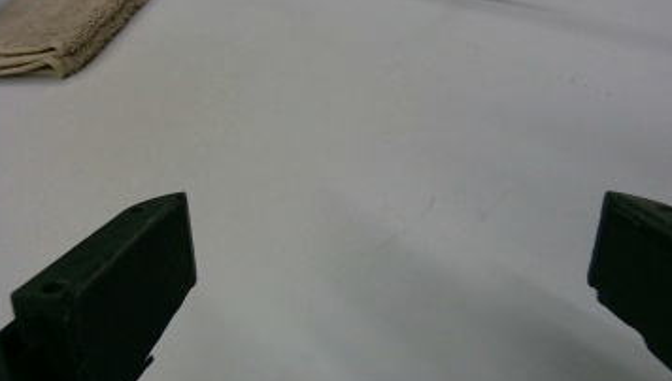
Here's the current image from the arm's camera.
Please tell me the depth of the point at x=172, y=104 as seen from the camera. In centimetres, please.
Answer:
23.0
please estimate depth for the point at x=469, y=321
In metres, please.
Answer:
0.124
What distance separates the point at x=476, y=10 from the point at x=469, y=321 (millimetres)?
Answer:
162
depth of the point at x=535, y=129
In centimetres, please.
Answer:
15.7
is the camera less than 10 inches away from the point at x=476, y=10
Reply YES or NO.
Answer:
YES
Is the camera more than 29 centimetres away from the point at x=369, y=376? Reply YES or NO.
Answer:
NO
